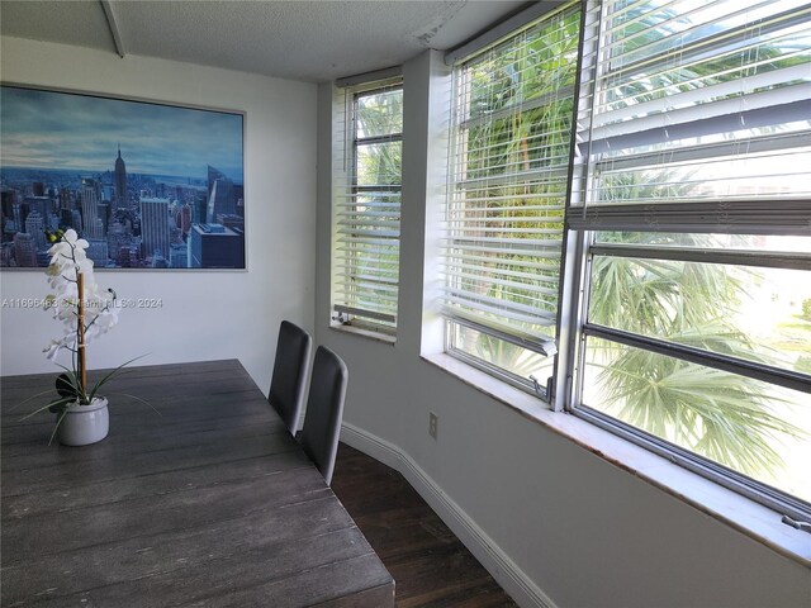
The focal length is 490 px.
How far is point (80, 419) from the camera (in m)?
1.429
